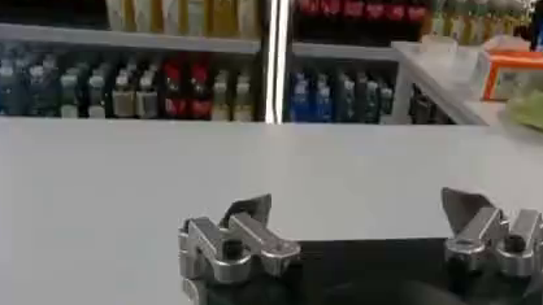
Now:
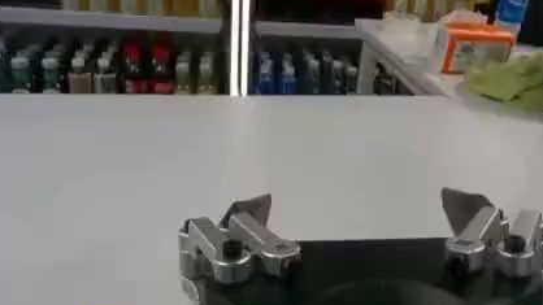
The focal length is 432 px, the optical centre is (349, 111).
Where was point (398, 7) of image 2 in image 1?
[434, 29]
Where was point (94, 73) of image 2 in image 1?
[136, 91]
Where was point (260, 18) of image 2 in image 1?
[297, 39]
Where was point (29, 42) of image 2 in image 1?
[78, 61]
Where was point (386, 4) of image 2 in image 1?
[423, 26]
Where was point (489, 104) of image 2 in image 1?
[534, 136]
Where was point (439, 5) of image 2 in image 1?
[477, 28]
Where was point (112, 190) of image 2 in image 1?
[153, 222]
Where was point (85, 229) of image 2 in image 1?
[126, 263]
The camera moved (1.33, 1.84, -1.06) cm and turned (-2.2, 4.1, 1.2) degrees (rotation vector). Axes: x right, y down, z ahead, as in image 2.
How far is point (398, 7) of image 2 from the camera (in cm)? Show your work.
Match in image 1: (434, 29)
Lens distortion: small
With the camera's turn undone = (434, 29) rotated by (2.2, -4.1, -1.2) degrees = (401, 11)
Disparity in y = 11 − 7 = 4 px, too small to triangulate
Estimated depth ≈ 144.0 cm
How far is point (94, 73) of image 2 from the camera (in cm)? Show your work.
Match in image 1: (136, 91)
Lens distortion: small
With the camera's turn undone = (136, 91) rotated by (2.2, -4.1, -1.2) degrees = (95, 78)
Disparity in y = 78 − 73 = 5 px, too small to triangulate
Estimated depth ≈ 125.5 cm
